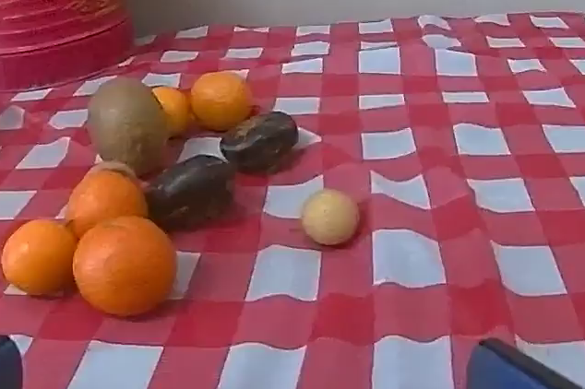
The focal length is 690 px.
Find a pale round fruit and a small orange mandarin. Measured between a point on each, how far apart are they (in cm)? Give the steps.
Pale round fruit: pixel (328, 218), depth ≈ 29.5 cm
Small orange mandarin: pixel (124, 261), depth ≈ 26.4 cm
Gap in the image plane ≈ 8.4 cm
Depth gap = 29.5 − 26.4 = 3.1 cm
Total distance = √(gap in the image plane² + depth gap²) = √(8.4² + 3.1²) = 9.0 cm
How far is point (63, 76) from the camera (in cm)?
55.8
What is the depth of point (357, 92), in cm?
46.2
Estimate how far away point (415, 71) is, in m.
0.48
